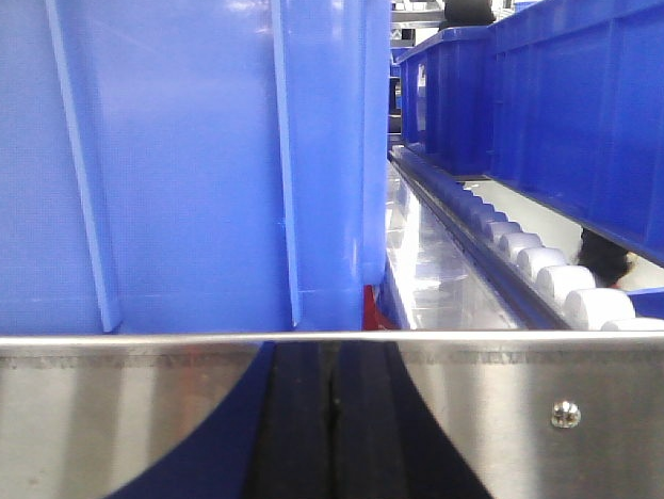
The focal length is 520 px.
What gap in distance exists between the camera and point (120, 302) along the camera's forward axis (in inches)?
8.24

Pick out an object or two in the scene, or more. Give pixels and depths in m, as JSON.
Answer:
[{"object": "rail", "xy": [588, 440], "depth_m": 0.173}]

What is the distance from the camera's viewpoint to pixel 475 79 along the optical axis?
22.60 inches

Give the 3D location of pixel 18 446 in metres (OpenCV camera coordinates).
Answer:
(-0.112, 0.070, 0.191)

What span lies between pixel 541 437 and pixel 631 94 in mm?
217

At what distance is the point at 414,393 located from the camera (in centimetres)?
9.1

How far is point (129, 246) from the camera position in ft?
0.673

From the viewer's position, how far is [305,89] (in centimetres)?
18.7

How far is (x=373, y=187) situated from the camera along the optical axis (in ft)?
0.712

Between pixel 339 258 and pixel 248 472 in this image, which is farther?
pixel 339 258

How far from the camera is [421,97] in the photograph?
669mm

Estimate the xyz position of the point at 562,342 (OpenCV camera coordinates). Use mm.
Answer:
(63, 26, 150)

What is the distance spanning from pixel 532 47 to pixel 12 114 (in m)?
0.391

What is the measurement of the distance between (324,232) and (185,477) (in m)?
0.150

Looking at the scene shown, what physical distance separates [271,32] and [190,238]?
8.1 centimetres

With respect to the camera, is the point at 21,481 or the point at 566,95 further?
the point at 566,95

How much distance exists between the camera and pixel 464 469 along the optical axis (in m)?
0.071

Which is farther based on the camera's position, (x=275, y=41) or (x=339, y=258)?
(x=339, y=258)
